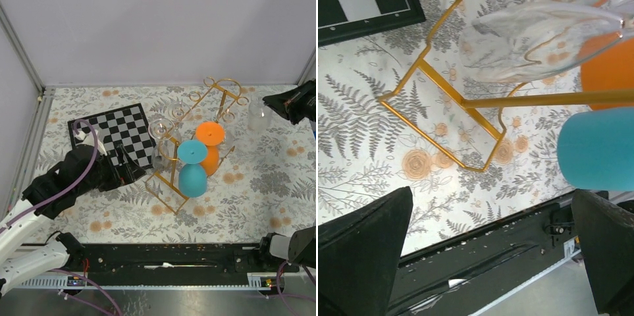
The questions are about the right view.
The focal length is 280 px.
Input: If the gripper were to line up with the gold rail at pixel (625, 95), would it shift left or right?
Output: right
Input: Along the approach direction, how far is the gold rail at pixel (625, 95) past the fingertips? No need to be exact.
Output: I'd say 3in.
